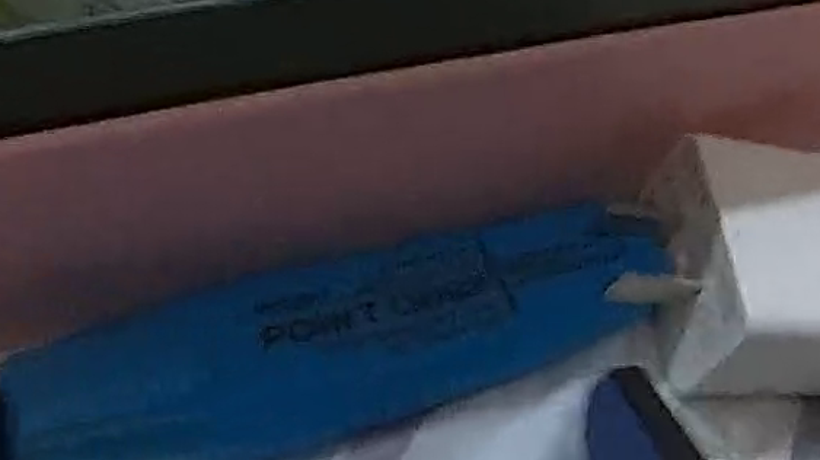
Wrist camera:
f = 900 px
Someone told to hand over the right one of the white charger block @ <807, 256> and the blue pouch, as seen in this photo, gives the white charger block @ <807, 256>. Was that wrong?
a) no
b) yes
a
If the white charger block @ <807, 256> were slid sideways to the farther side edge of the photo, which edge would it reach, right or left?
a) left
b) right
a
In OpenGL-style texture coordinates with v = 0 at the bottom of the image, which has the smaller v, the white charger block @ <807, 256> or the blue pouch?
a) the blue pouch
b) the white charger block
a
